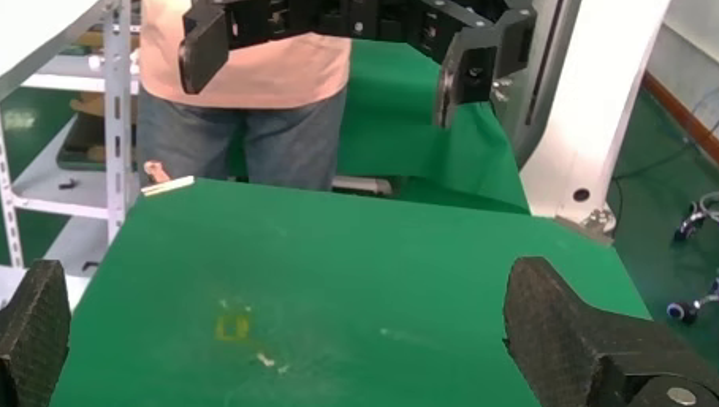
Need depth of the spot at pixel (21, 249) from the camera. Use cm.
174.5 cm.
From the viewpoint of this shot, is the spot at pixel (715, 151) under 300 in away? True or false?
True.
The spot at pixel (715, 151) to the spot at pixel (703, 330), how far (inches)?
Just about 52.5 in.
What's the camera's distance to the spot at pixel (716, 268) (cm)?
259.1 cm from the camera.
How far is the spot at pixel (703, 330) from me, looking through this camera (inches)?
89.9 in.
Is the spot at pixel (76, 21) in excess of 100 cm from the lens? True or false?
False.
